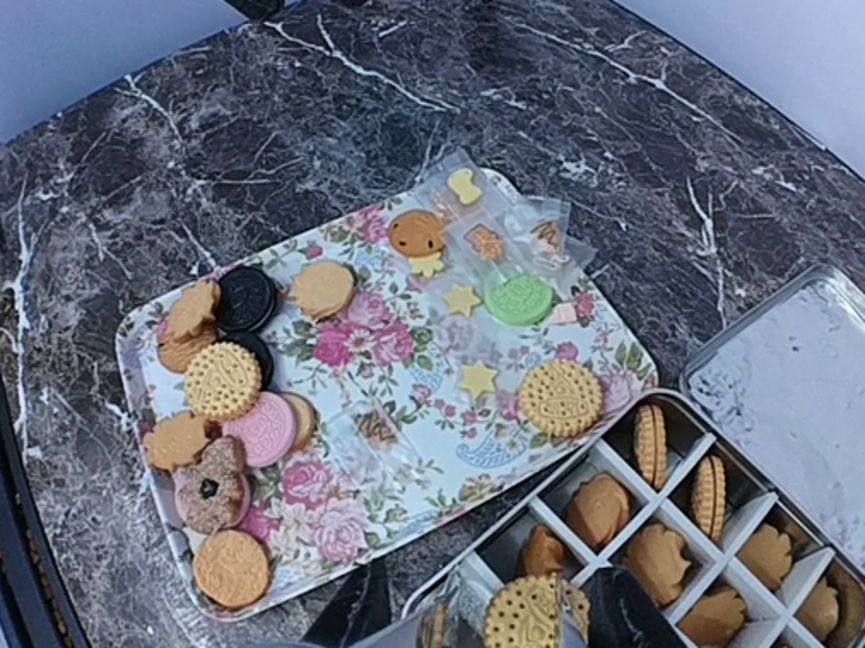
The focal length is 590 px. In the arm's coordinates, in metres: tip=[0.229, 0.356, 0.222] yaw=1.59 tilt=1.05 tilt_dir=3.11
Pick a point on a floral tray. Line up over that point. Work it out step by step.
Floral tray: at (327, 512)
Where the gripper would land: (459, 628)
Offset right in the picture ≈ -0.072 m
Offset up in the picture ≈ 0.061 m
Picture right, in the arm's axes = (cos(yaw), sin(yaw)) = (cos(1.59), sin(1.59)) = (-0.019, 1.000)
Picture up, in the arm's axes = (-sin(yaw), cos(yaw)) = (-1.000, -0.019)
Move = offset right · picture right + offset up · picture up = -0.072 · (-0.019, 1.000) + 0.061 · (-1.000, -0.019) = (-0.060, -0.073) m
Target = tip + move = (0.229, 0.356) + (-0.060, -0.073) = (0.169, 0.283) m
Distance to move = √((-0.060)² + (-0.073)²) = 0.094 m
Lined up to begin with (within 0.02 m)? 0.094 ≥ 0.02, so no
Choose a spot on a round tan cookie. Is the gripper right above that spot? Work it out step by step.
Round tan cookie: at (233, 575)
Where the gripper would land: (459, 628)
Offset right in the picture ≈ -0.119 m
Offset up in the picture ≈ 0.019 m
Picture right, in the arm's axes = (cos(yaw), sin(yaw)) = (cos(1.59), sin(1.59)) = (-0.019, 1.000)
Picture up, in the arm's axes = (-sin(yaw), cos(yaw)) = (-1.000, -0.019)
Move = offset right · picture right + offset up · picture up = -0.119 · (-0.019, 1.000) + 0.019 · (-1.000, -0.019) = (-0.017, -0.119) m
Target = tip + move = (0.229, 0.356) + (-0.017, -0.119) = (0.212, 0.237) m
Distance to move = √((-0.017)² + (-0.119)²) = 0.120 m
Lined up (within 0.02 m)? 0.120 ≥ 0.02, so no
